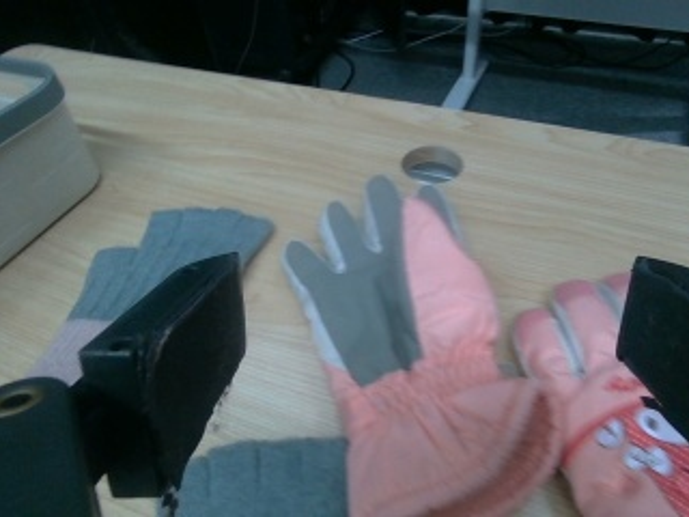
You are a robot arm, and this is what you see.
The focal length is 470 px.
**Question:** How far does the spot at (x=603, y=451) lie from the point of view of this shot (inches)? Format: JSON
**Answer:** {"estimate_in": 7.3}

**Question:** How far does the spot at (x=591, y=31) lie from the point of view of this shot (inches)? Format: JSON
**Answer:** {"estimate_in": 69.2}

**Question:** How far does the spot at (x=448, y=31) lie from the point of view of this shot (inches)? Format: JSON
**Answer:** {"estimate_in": 72.4}

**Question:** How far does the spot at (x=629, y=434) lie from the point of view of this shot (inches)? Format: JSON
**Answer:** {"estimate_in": 7.2}

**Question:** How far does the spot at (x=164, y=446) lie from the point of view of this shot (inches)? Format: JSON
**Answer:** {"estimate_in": 2.7}

